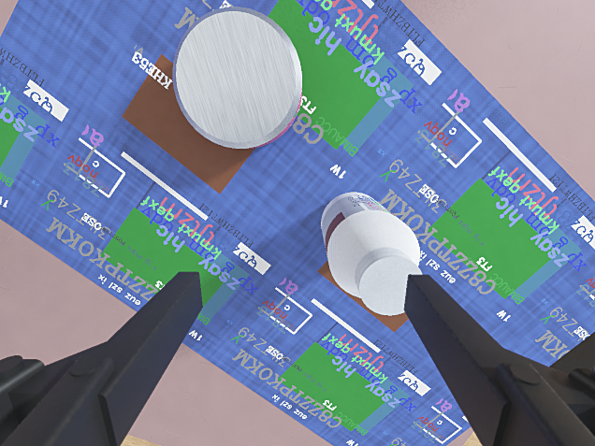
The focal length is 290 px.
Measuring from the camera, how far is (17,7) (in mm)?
209

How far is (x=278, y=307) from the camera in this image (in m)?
0.268

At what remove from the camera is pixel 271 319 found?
271mm

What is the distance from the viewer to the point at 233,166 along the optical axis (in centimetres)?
23.5

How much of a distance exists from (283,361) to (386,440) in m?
0.144

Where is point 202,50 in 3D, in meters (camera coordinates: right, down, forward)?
(-0.060, -0.108, 0.182)

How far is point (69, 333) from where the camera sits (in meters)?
0.280

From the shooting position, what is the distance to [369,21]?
20.7cm

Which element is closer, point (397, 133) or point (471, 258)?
point (397, 133)

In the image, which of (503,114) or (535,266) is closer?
(503,114)

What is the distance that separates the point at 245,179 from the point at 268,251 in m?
0.065

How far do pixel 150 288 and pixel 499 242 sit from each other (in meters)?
0.308

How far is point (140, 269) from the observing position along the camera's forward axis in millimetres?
261

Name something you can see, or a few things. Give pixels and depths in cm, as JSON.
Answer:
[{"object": "bottle", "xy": [370, 251], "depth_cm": 14.4}, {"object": "can", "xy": [238, 78], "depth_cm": 18.6}]

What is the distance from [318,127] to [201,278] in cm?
16.4

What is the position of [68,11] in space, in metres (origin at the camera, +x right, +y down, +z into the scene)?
(-0.165, -0.152, 0.209)

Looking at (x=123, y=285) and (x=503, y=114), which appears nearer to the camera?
(x=503, y=114)

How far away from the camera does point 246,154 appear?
0.764ft
